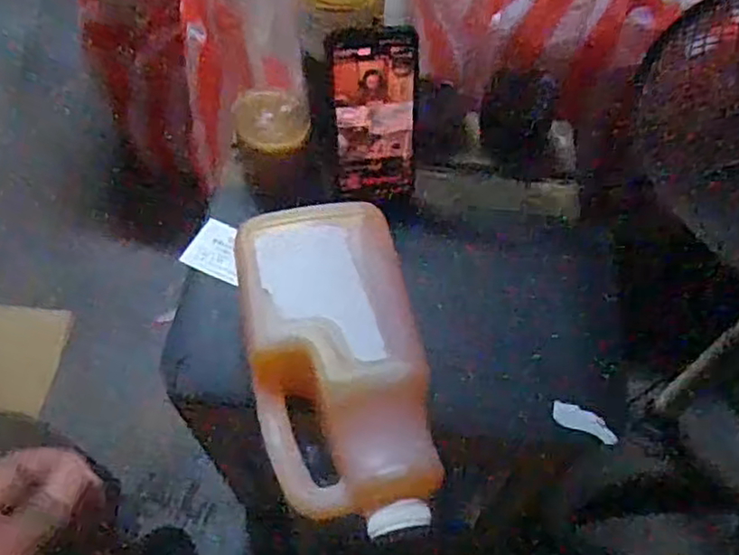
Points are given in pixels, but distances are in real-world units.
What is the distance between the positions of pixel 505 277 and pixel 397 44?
0.23m

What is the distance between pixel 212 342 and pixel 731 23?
571mm

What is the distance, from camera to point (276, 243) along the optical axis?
1.709 feet

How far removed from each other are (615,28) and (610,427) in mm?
421

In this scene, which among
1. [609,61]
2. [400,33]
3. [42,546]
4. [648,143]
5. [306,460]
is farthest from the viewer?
[609,61]

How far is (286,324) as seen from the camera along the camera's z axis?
0.49 m

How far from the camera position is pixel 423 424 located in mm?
488

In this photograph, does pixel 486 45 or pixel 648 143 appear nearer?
pixel 648 143

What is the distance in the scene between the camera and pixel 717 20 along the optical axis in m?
0.65

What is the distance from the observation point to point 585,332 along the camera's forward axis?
59.9cm

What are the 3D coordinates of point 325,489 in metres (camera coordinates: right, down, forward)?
(-0.030, 0.144, 0.467)

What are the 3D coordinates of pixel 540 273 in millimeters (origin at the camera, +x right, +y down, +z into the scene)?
(159, -4, 636)

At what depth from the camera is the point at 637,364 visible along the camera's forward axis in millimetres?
577

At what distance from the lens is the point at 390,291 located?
51.3 centimetres

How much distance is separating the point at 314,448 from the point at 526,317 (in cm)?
24.9

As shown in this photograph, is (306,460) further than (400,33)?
No

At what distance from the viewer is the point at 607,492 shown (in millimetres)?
550

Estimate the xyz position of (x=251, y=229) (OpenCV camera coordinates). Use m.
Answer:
(-0.092, -0.038, 0.535)

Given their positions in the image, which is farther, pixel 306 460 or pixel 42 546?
pixel 306 460

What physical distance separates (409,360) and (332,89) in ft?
0.82

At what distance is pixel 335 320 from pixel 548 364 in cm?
21.7

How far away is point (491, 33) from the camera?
2.532 feet

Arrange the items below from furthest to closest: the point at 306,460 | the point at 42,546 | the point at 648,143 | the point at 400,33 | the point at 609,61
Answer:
the point at 609,61, the point at 648,143, the point at 400,33, the point at 306,460, the point at 42,546
